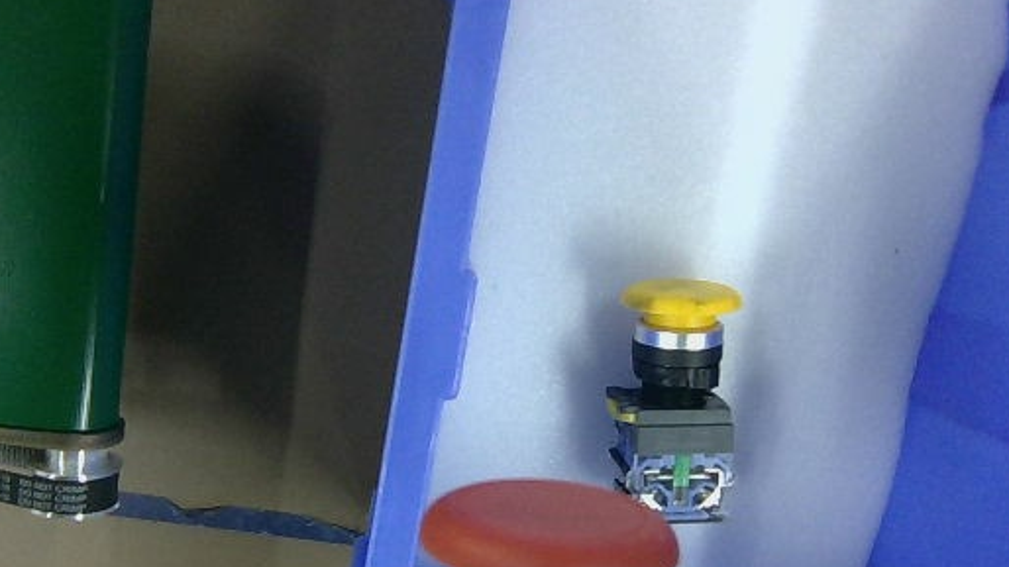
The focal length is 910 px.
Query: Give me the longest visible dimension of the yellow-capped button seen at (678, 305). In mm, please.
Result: 37 millimetres
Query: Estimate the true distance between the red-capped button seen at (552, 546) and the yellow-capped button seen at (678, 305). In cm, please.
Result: 16.2 centimetres
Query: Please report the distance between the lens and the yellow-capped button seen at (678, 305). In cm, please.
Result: 28.7 centimetres
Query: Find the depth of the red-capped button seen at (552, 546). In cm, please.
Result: 13.9 centimetres
